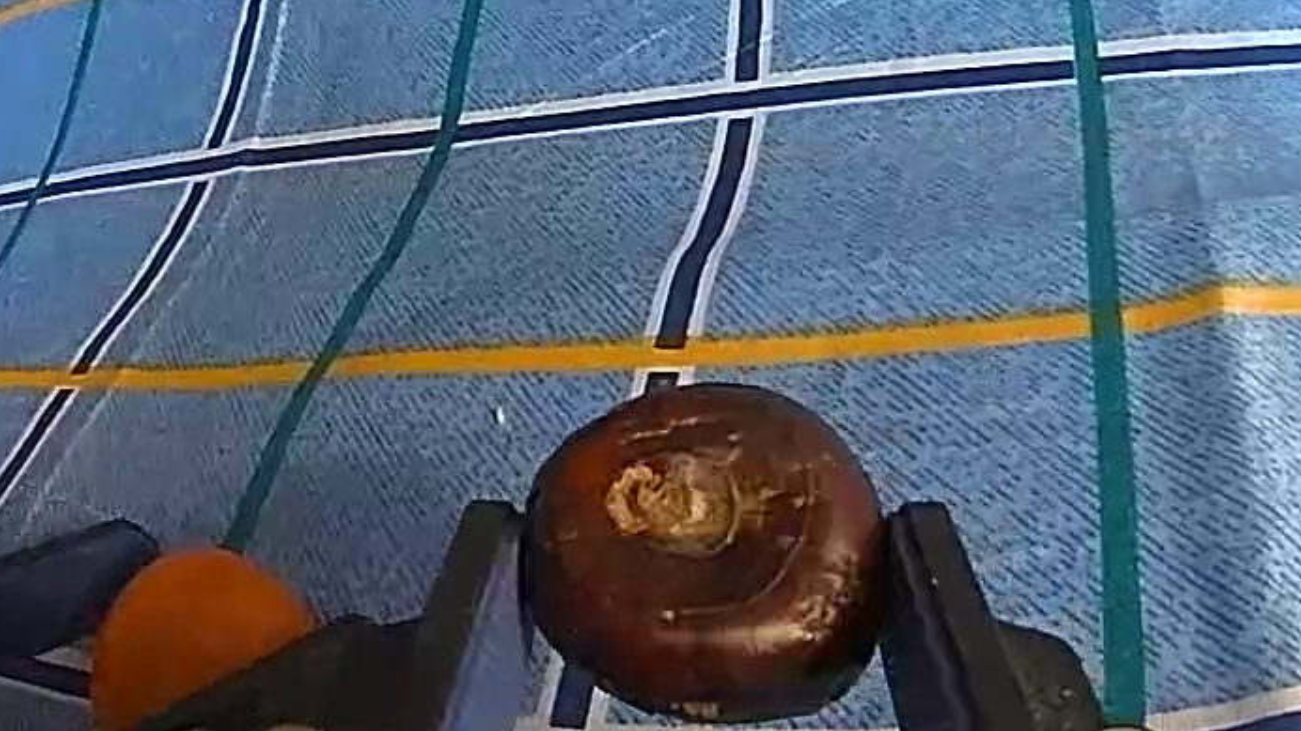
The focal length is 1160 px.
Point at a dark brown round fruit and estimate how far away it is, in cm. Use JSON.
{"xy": [707, 551], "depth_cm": 10.9}
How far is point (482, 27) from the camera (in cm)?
29.9
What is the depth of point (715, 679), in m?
0.103
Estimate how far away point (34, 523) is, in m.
0.216
